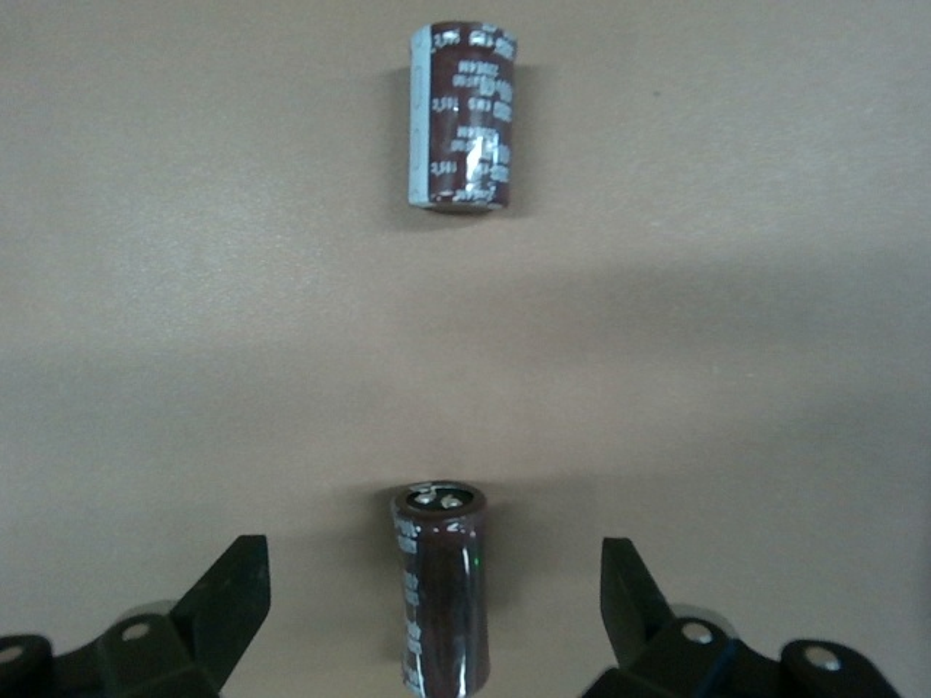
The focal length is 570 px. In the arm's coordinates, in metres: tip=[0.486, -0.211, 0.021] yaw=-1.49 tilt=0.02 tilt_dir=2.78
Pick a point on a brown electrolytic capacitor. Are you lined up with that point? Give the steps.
Brown electrolytic capacitor: at (438, 515)
Spot straight below the gripper: (435, 566)
Error right in the picture ≈ 0.001 m
Error up in the picture ≈ 0.014 m
Picture right, in the arm's axes = (cos(yaw), sin(yaw)) = (cos(-1.49), sin(-1.49)) = (0.081, -0.997)
Picture up, in the arm's axes = (-sin(yaw), cos(yaw)) = (0.997, 0.081)
Move = error right × picture right + error up × picture up = 0.001 × (0.081, -0.997) + 0.014 × (0.997, 0.081) = (0.014, 0.000) m
Target = tip + move = (0.486, -0.211) + (0.014, 0.000) = (0.500, -0.211) m
Length of the move = √(0.014² + 0.000²) = 0.014 m
Lined up (within 0.02 m)? 0.014 < 0.02, so yes
